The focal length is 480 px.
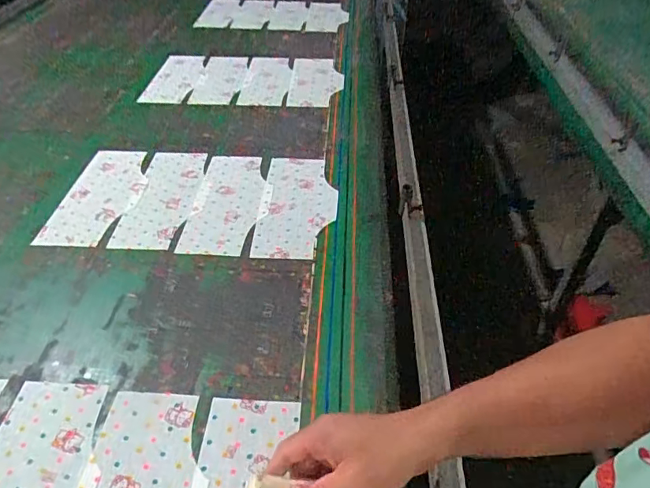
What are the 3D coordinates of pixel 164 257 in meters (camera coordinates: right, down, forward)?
(-0.256, 0.021, 0.761)

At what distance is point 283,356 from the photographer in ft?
2.05

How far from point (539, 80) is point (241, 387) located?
170.8 centimetres

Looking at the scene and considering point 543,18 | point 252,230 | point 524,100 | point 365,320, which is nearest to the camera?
point 365,320

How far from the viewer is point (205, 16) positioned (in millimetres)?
1593

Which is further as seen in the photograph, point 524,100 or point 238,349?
point 524,100

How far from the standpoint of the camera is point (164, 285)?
716 mm

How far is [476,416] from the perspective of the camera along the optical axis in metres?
0.42

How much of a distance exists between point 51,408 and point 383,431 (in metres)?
0.41

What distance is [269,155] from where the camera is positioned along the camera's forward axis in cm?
98.7

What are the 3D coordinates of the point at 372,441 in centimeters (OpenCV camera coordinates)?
(4.2, 17.5, 42.4)

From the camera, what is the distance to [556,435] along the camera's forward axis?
42.2cm

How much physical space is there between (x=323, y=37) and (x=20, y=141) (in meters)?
1.02

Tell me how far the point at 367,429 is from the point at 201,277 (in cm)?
39.2

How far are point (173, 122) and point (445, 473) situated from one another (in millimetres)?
940

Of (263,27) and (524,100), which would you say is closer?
(263,27)

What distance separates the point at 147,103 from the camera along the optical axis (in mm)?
1175

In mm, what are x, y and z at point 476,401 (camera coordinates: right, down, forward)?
(135, 141, 426)

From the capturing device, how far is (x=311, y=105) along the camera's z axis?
1172 millimetres

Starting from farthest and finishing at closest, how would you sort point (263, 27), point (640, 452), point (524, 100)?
point (524, 100), point (263, 27), point (640, 452)

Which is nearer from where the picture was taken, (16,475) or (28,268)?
(16,475)

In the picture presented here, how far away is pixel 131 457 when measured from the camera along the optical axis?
0.53 metres

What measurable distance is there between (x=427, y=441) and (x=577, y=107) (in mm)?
1716
